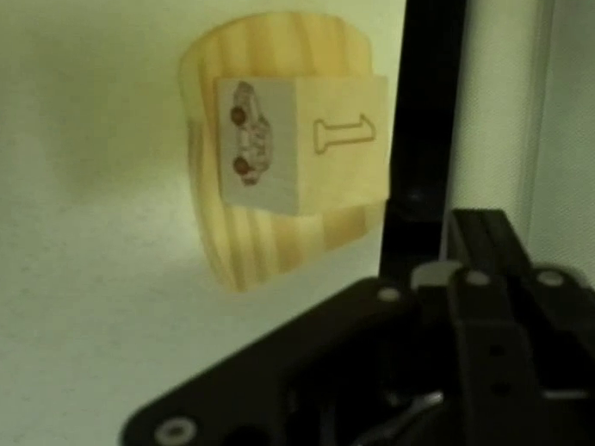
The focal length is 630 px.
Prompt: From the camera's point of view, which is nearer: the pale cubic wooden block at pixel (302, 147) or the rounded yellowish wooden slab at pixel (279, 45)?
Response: The nearer one is the pale cubic wooden block.

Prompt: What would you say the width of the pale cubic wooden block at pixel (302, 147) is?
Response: Best guess: 4.2 cm.

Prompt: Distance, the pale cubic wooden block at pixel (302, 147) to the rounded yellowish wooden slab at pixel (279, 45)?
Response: Best guess: 4.4 cm.

